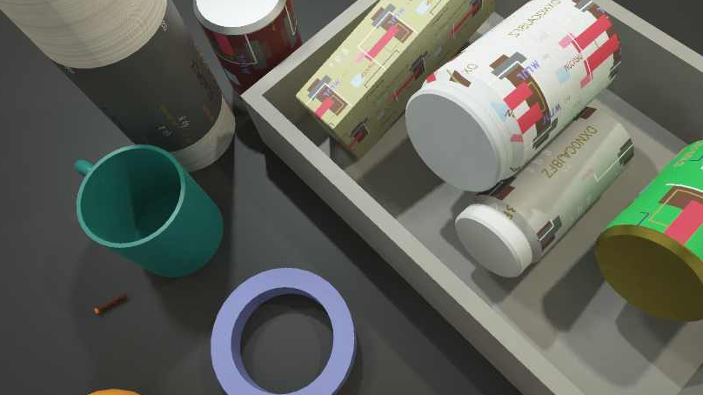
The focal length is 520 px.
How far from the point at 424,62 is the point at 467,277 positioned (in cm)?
17.1

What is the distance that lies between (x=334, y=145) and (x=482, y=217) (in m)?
0.17

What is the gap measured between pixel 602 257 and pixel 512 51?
14.7 centimetres

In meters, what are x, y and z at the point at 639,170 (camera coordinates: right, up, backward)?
(0.237, 0.022, -0.427)

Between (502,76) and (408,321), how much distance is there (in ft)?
0.64

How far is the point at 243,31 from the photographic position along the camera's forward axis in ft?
1.25

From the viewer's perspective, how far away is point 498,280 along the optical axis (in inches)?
15.84

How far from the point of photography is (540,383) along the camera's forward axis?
1.020 feet

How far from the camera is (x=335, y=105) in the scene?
1.191 ft

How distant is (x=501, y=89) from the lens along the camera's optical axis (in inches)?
11.99

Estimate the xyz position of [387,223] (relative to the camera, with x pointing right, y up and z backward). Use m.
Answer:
(0.025, -0.017, -0.351)

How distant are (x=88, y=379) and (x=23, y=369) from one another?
56 mm

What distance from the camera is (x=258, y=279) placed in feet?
1.30

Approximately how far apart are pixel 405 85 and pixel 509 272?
6.45 inches

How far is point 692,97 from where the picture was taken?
1.303 feet

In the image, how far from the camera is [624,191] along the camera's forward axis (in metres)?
0.42

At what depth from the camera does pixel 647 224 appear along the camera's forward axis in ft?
1.00

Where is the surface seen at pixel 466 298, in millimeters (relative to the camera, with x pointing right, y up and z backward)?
(73, -64, -328)
